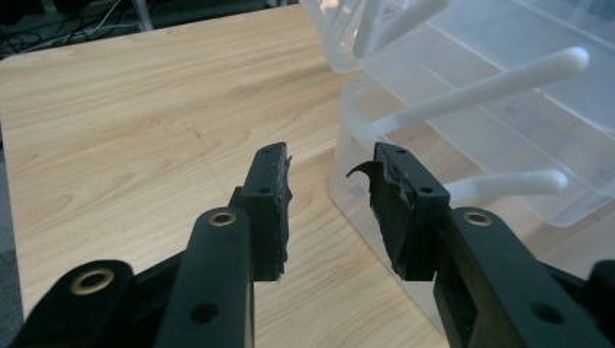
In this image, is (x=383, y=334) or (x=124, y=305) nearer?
(x=124, y=305)

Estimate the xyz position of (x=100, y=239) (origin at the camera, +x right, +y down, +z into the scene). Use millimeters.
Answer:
(-159, 52, 241)

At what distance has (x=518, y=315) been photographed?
49 millimetres

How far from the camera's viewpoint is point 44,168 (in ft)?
0.907

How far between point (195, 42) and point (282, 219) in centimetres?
42.1

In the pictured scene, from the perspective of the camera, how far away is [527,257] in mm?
61

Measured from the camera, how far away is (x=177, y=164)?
11.58 inches

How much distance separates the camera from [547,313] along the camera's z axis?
0.169 feet

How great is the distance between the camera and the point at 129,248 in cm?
23.9

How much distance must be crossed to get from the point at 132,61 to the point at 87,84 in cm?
6.1

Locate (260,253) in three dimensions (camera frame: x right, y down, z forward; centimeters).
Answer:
(-1.2, 2.1, 8.2)

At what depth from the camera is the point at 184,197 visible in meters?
0.272

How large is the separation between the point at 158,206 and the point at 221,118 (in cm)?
12.0

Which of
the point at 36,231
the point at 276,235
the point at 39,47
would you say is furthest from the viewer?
the point at 39,47

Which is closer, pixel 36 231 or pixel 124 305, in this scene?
pixel 124 305

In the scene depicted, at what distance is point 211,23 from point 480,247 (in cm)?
49.9

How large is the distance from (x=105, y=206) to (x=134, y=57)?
22.6 centimetres

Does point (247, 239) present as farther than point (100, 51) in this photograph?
No

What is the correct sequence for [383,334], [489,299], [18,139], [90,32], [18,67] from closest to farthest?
[489,299], [383,334], [18,139], [18,67], [90,32]

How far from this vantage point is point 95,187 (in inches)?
10.62

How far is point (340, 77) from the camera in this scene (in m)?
0.410

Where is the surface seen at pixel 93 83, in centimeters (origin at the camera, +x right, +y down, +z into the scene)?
(-24.2, -10.3, 35.5)

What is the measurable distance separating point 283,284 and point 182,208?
10.8 cm
